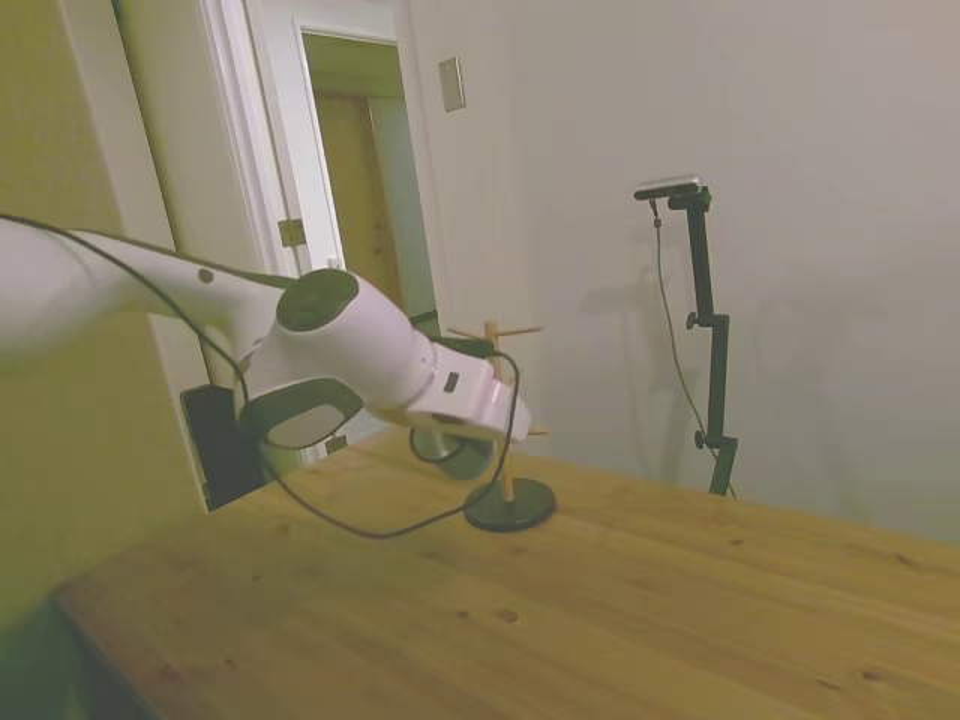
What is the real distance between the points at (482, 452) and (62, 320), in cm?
44.7
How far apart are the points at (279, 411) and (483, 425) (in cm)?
18.8
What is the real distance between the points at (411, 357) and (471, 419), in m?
0.08
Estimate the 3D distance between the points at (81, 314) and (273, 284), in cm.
19.2
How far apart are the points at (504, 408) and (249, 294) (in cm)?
26.9
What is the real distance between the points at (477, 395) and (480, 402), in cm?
0.8
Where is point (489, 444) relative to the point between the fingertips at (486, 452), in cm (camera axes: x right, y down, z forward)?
0.4, -1.2, -1.7
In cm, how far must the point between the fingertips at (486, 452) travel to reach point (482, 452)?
3.5
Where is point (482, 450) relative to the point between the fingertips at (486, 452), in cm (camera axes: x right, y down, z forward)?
-0.6, -0.8, -3.7
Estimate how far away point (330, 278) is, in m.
0.48
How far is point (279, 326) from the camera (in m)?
0.48
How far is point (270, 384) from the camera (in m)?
0.49
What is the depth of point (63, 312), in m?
0.39
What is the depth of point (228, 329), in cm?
56.7
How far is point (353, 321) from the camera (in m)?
0.47
